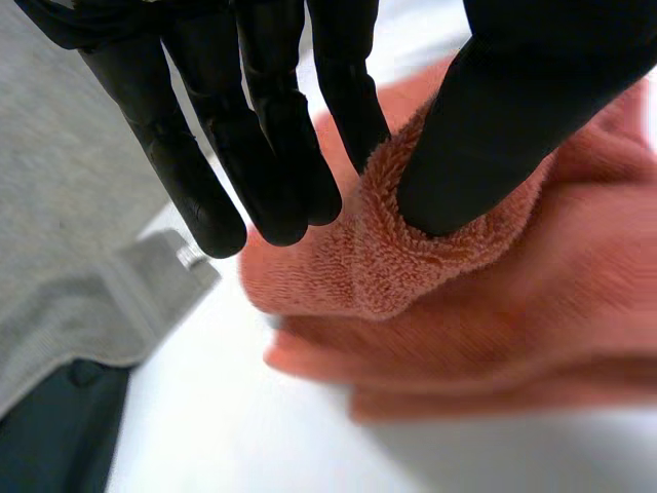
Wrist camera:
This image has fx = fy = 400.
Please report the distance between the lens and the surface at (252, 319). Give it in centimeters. Estimated at 34.2 centimeters.
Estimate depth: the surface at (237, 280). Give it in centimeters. Depth: 38.4 centimeters.
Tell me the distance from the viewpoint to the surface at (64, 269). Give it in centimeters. About 66.6 centimeters.
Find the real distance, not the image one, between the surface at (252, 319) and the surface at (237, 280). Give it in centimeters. About 5.6 centimeters, straight-line.
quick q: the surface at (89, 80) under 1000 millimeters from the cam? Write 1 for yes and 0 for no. 1
